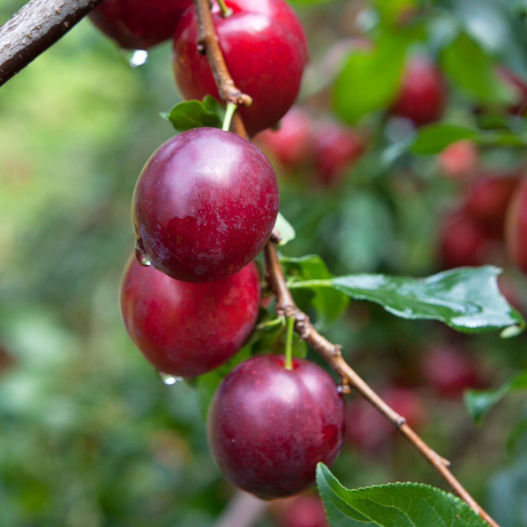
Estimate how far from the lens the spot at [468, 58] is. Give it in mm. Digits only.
490
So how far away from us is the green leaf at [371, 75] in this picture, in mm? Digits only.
508
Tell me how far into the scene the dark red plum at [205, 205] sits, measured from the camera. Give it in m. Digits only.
0.290
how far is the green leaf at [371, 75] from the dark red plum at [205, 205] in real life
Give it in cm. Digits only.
24.2
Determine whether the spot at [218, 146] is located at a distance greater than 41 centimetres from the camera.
No
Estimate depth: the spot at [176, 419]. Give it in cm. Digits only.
57.9
